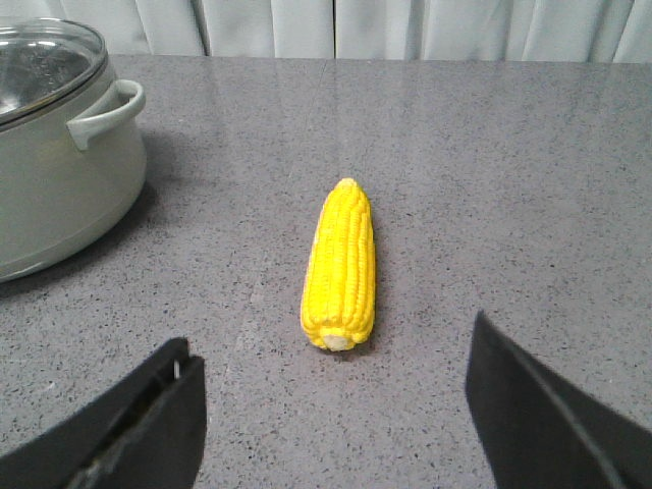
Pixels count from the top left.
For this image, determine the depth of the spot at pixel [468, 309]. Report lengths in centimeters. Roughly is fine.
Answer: 38
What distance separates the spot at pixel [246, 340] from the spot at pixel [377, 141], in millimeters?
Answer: 298
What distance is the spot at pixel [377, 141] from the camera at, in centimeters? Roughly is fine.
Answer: 57
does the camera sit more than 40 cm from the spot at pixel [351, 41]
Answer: Yep
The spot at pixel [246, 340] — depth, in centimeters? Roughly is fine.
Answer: 36
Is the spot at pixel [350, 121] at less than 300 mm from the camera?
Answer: Nope
